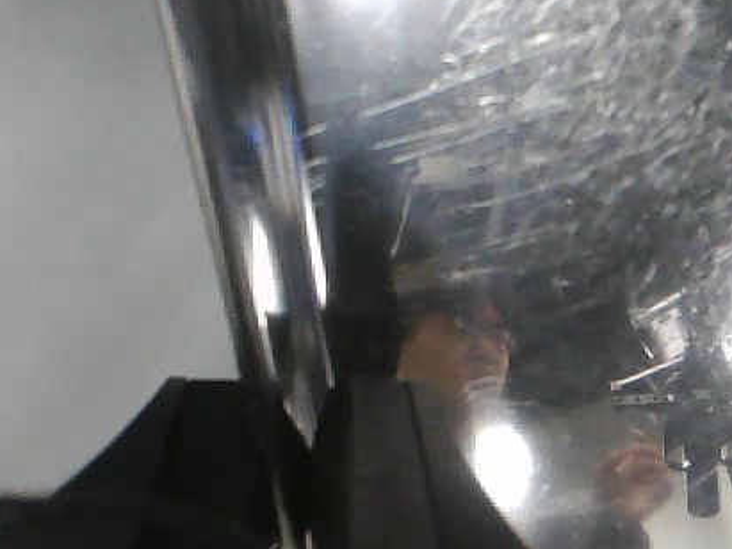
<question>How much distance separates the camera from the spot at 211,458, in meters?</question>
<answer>0.097 meters</answer>
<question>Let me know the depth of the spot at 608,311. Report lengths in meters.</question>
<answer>0.150 meters</answer>
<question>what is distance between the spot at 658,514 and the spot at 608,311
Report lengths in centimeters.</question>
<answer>4.9 centimeters</answer>
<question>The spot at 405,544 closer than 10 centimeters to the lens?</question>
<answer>yes</answer>
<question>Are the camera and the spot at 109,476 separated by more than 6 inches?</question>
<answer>no</answer>
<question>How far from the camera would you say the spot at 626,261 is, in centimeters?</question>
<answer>14.5 centimeters</answer>
